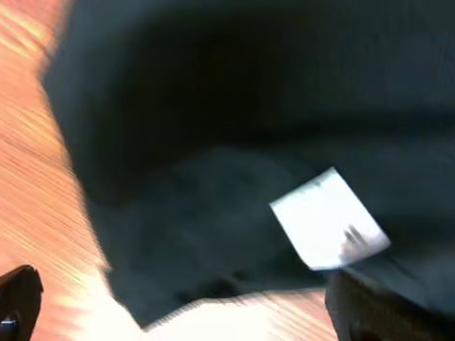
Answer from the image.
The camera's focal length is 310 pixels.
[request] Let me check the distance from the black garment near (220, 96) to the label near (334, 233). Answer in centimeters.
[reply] 9.0cm
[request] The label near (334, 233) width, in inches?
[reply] 1.5in
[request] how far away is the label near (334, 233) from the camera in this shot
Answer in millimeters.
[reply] 154mm
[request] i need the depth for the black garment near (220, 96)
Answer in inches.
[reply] 6.1in
